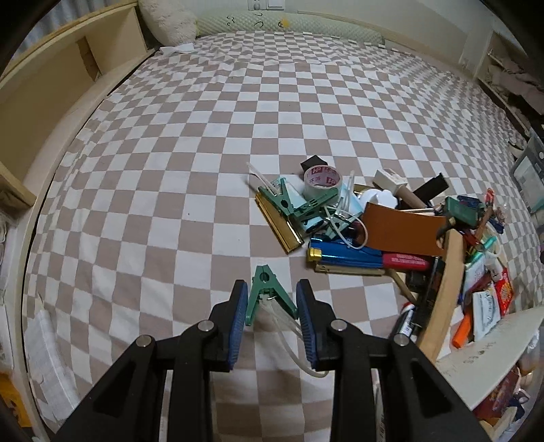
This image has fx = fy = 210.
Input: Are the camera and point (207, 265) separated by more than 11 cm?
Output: Yes.
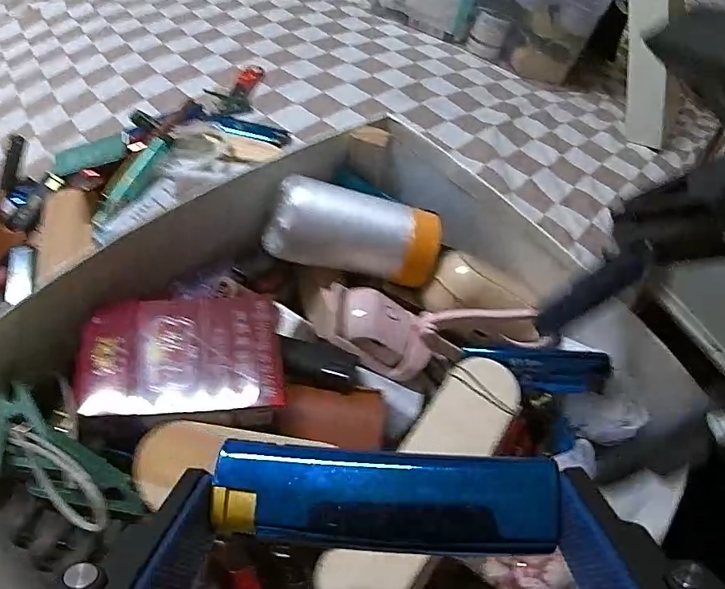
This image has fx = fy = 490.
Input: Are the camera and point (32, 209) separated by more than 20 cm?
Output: Yes.
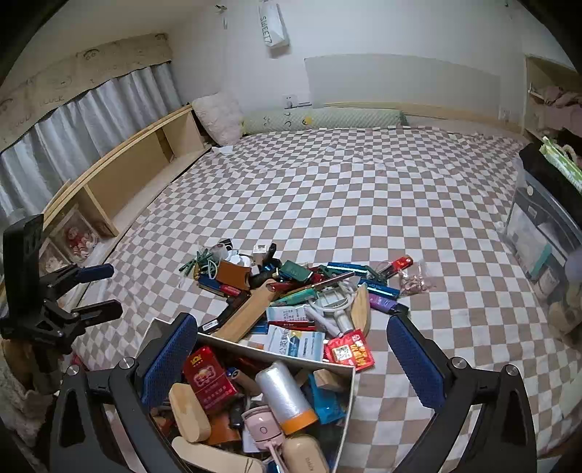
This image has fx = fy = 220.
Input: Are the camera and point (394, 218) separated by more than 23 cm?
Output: Yes.
